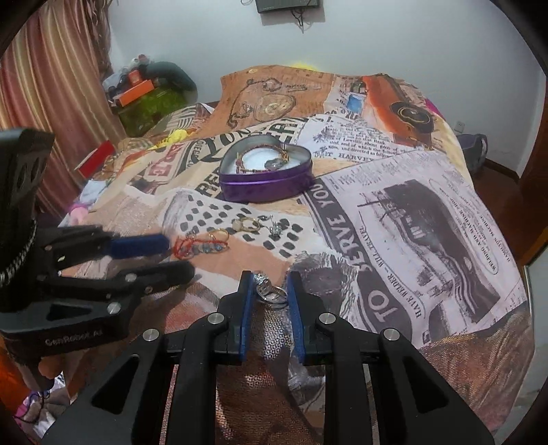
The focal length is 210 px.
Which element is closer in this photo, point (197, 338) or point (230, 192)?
point (197, 338)

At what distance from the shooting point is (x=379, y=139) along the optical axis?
10.48 inches

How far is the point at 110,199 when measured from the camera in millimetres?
298

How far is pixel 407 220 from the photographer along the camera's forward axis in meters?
0.164

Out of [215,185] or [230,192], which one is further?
[215,185]

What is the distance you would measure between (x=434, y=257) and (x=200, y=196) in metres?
0.239

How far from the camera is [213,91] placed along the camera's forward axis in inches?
56.63

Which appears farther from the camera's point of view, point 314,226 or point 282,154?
point 282,154

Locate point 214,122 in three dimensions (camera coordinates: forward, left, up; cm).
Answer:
(61.0, 16.7, 33.2)

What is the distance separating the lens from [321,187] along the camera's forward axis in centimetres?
22.0

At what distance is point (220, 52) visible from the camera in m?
1.145

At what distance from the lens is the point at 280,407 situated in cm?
7.8

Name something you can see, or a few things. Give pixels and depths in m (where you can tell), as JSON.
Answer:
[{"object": "striped curtain", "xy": [58, 85]}, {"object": "purple heart-shaped tin", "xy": [265, 186], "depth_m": 0.204}, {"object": "silver ring", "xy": [270, 290]}, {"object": "red cord bracelet", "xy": [199, 246]}]

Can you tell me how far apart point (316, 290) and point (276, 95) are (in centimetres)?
61.8

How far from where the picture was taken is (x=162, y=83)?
3.996 ft

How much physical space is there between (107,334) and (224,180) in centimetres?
17.0

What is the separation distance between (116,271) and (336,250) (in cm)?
19.8

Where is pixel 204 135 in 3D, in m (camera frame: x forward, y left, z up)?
(0.580, 0.186, 0.274)
